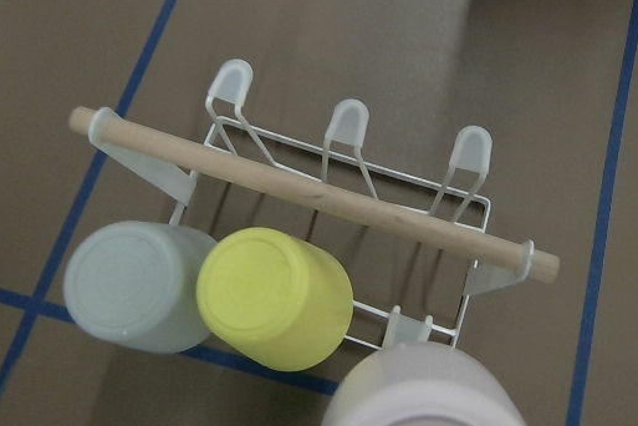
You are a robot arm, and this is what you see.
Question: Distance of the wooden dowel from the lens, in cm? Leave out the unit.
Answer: 27.2

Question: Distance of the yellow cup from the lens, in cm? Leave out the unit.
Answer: 27.6

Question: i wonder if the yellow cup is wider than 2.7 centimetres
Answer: Yes

